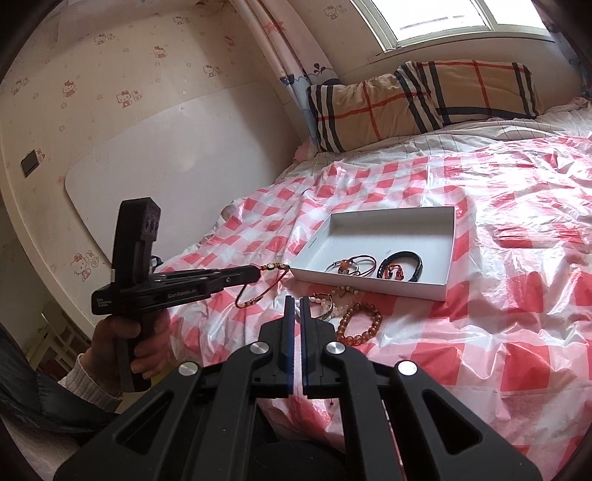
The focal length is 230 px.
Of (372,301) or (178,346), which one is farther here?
(178,346)

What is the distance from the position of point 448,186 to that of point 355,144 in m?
0.674

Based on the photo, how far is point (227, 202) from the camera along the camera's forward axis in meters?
1.061

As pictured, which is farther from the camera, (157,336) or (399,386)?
(157,336)

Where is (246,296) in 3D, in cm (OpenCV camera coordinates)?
(-11.1, 10.5, 48.4)

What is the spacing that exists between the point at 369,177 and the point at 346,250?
414 millimetres

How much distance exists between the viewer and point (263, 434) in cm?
20.6

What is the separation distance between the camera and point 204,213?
972mm

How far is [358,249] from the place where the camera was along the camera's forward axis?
0.437 meters

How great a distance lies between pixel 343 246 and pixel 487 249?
28.6 centimetres

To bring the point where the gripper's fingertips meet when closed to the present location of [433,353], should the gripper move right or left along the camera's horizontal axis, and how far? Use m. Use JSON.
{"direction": "right", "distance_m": 0.139}

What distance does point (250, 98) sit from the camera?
1.139 metres

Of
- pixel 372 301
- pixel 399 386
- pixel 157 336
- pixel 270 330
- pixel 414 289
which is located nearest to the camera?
pixel 399 386

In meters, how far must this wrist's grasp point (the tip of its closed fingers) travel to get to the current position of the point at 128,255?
0.152

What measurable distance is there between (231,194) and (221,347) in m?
0.860

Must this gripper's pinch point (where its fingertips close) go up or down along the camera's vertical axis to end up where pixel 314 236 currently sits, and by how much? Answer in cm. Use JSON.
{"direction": "up", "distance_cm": 6.1}

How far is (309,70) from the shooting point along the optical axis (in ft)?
3.161

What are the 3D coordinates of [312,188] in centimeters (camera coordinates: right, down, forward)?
(6.0, -23.8, 87.8)

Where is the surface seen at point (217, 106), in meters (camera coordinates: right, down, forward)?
(-0.425, -0.757, 0.988)

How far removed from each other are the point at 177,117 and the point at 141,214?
39.42 inches

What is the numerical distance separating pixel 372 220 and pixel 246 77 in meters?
1.288

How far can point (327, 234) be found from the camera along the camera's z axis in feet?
1.726

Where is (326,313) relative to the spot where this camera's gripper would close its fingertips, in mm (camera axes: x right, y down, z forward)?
(42, 61, 200)

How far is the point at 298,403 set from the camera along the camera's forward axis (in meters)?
0.204

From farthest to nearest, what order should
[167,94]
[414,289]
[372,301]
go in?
[167,94] > [372,301] > [414,289]

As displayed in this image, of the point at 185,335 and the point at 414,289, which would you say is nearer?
the point at 414,289

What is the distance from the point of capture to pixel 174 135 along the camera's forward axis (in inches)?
33.14
